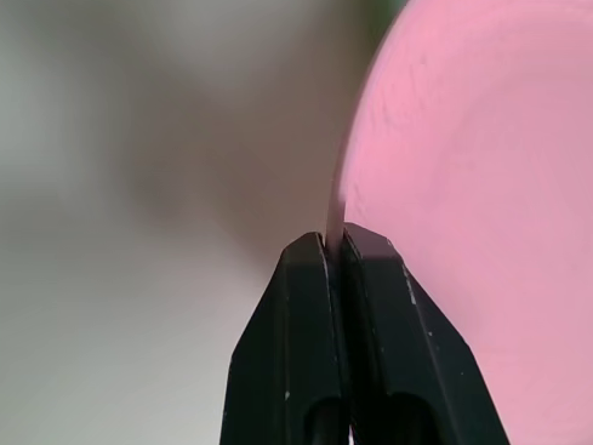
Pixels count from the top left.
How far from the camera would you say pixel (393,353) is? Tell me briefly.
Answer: The z-distance from the camera to pixel (393,353) is 2.5 in.
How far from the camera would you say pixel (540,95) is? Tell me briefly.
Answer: The z-distance from the camera to pixel (540,95) is 5.5 in.
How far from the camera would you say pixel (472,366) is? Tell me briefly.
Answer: The z-distance from the camera to pixel (472,366) is 2.6 in.
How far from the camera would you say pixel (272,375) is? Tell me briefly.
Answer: The z-distance from the camera to pixel (272,375) is 2.5 in.
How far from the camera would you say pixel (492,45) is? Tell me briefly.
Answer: The z-distance from the camera to pixel (492,45) is 5.1 in.
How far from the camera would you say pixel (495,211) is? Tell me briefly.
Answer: The z-distance from the camera to pixel (495,211) is 5.2 in.
